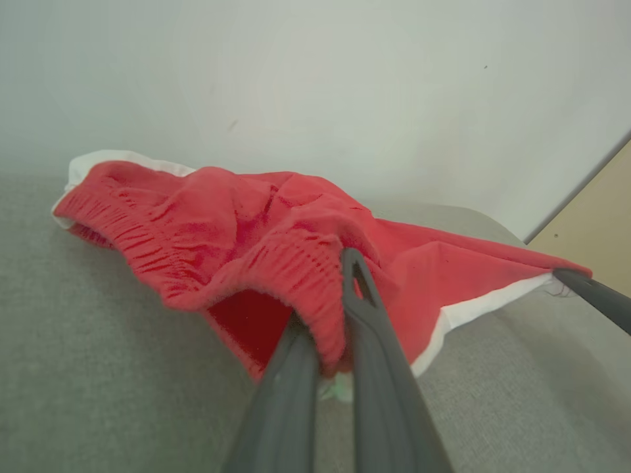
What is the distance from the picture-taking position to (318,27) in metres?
0.36

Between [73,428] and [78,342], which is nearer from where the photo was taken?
[73,428]

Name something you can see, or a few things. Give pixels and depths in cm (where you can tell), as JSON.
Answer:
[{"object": "garment", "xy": [227, 223]}, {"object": "pale wall", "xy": [306, 79], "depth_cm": 39.7}]

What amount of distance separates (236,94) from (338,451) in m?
0.37

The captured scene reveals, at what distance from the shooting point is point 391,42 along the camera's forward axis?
1.348 ft

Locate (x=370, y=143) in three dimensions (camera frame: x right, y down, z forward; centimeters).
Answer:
(8.8, -14.8, 50.6)

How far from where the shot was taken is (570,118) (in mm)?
703

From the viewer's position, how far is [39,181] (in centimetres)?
20.0

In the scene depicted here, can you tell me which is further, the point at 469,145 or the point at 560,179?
the point at 560,179

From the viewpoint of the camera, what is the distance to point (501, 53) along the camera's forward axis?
49.7 cm

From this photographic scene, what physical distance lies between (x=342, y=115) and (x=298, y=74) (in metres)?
0.09

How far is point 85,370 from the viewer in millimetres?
125

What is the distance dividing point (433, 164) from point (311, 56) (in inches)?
13.14

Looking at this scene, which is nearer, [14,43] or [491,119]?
[14,43]

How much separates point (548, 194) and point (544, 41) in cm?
56.5

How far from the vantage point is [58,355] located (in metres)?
0.12

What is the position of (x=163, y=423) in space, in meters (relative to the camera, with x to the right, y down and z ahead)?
(-0.060, 0.074, 0.122)

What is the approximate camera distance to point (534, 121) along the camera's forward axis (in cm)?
65.5
